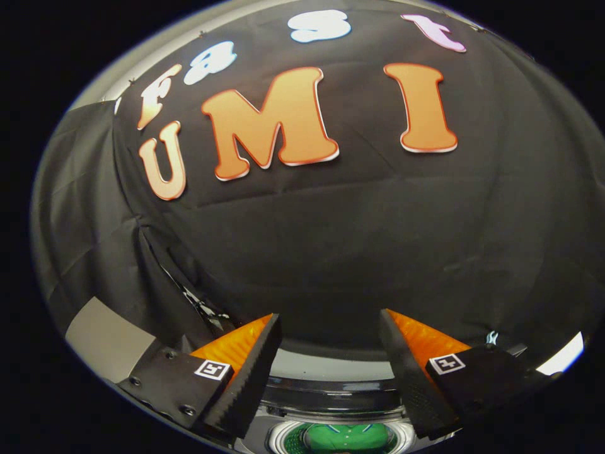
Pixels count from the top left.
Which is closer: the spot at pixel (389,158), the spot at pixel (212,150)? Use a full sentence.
Comparing the spot at pixel (389,158) with the spot at pixel (212,150), the nearer to the camera is the spot at pixel (389,158).
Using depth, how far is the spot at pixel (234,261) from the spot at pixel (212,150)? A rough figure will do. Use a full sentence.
The real-world distance between the spot at pixel (234,261) and the spot at pixel (212,150) is approximately 49 centimeters.
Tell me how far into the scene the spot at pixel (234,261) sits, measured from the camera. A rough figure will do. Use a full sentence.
From the viewpoint of this photo, the spot at pixel (234,261) is 78 centimeters away.
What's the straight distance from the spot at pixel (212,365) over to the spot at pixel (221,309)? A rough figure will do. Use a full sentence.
The spot at pixel (221,309) lies at a distance from the spot at pixel (212,365) of about 120 centimeters.
